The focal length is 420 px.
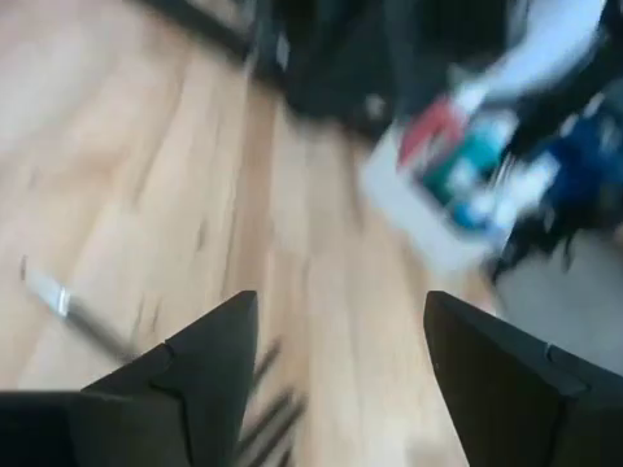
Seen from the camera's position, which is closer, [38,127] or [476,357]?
[476,357]

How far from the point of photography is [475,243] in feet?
1.60

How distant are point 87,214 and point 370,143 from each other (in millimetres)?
463

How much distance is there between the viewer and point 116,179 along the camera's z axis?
0.31 metres

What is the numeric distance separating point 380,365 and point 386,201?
231 millimetres

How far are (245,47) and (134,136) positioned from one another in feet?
0.91

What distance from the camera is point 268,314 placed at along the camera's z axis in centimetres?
32.4

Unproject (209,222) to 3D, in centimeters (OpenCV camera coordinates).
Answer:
(-8.4, -0.9, 34.7)

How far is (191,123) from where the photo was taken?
1.360 ft

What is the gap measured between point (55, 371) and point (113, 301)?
0.05 metres

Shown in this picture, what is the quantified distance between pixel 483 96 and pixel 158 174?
417 mm

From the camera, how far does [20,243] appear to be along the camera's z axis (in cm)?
24.2

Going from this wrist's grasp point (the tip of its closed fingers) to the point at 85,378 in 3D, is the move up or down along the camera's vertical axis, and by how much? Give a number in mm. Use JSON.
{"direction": "down", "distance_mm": 56}

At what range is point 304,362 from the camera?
316 mm

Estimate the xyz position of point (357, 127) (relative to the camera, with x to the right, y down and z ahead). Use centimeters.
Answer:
(7.0, -16.1, 64.2)

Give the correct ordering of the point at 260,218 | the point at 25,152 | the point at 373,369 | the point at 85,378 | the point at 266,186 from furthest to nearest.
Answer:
the point at 266,186
the point at 260,218
the point at 373,369
the point at 25,152
the point at 85,378

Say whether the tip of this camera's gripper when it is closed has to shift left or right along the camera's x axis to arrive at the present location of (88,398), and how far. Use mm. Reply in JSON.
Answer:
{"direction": "left", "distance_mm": 29}

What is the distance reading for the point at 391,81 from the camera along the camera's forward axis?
0.14m

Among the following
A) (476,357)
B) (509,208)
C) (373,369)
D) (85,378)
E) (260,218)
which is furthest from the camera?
(509,208)

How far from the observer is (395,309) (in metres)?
0.43

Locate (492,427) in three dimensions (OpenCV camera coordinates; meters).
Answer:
(0.033, 0.036, 0.076)

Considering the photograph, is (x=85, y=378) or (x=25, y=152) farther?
(x=25, y=152)

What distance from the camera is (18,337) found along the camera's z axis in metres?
0.21

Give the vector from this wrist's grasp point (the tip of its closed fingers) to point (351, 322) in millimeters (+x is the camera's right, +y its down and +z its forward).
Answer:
(25, 60, 267)

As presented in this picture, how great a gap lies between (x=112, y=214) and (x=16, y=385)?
12.8 centimetres

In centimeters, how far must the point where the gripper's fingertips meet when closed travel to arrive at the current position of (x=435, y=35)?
10.6

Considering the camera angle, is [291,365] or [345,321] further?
[345,321]
